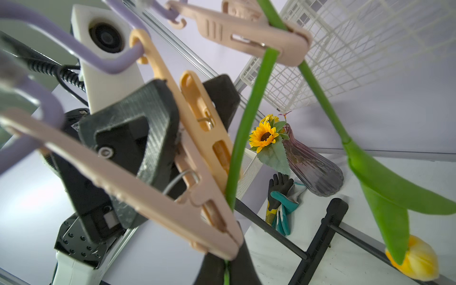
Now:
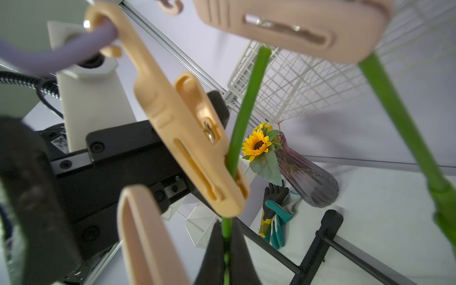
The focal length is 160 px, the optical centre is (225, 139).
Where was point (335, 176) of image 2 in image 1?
[340, 166]
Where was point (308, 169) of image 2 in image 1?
[313, 159]
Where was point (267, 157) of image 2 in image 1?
[274, 148]
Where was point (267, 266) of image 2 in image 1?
[274, 254]
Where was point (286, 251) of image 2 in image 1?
[293, 238]
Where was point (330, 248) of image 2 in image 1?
[336, 234]
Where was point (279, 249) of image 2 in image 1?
[286, 236]
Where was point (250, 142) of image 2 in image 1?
[257, 133]
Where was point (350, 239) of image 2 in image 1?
[355, 225]
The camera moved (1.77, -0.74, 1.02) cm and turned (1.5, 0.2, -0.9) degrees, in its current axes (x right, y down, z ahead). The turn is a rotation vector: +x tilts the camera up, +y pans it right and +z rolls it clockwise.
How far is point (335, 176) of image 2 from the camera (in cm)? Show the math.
Same point in image 1: (340, 166)
Lens distortion: small
Corrected for the turn = (340, 166) rotated by (-1.5, -0.2, 0.9) degrees = (339, 172)
Disparity in x = 339 − 335 = 4 px, too small to triangulate
Depth by eye ≈ 47.2 cm
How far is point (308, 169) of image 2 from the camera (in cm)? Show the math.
Same point in image 1: (313, 159)
Lens distortion: small
Corrected for the turn = (313, 159) rotated by (-1.5, -0.2, 0.9) degrees = (312, 165)
Disparity in x = 312 − 308 = 4 px, too small to triangulate
Depth by eye ≈ 42.9 cm
